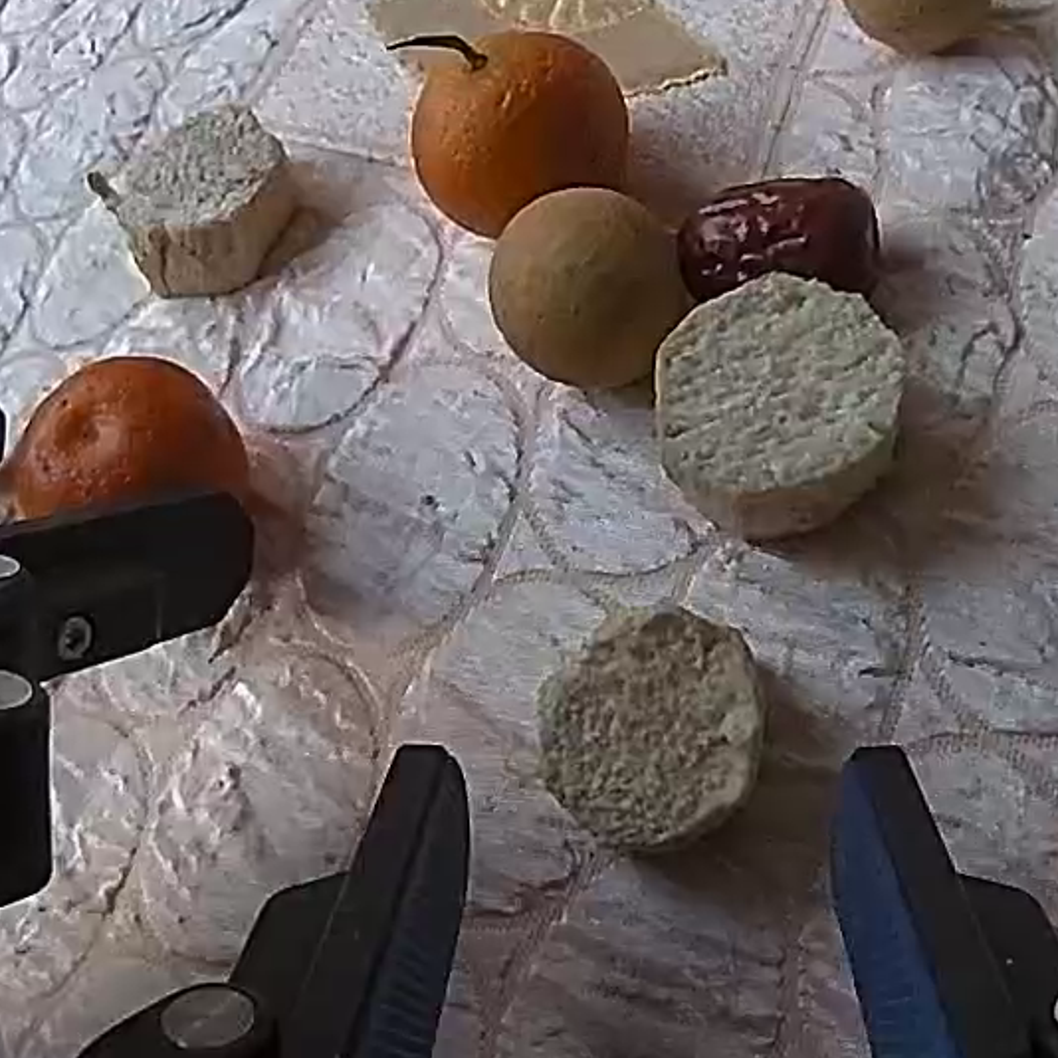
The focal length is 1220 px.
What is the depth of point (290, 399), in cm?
18.3
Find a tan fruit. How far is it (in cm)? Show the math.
Pixel: (579, 280)
Edges: (588, 187), (588, 387)
Size in pixels = 387 - 187 = 200 px
True size ≈ 2.7 cm
Distance from the camera = focal length × true size / size in pixels = 1220 × 2.7 / 200 = 16.5 cm
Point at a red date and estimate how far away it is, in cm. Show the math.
Pixel: (811, 226)
Edges: (677, 241), (875, 234)
Size in pixels = √((875 - 677)² + (241 - 234)²) = 198 px
True size ≈ 2.7 cm
Distance from the camera = focal length × true size / size in pixels = 1220 × 2.7 / 198 = 16.6 cm
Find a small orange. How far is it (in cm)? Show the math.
Pixel: (514, 119)
Edges: (410, 145), (627, 110)
Size in pixels = √((627 - 410)² + (145 - 110)²) = 220 px
True size ≈ 3.2 cm
Distance from the camera = focal length × true size / size in pixels = 1220 × 3.2 / 220 = 17.7 cm
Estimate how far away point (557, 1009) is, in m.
0.132
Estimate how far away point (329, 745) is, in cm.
15.4
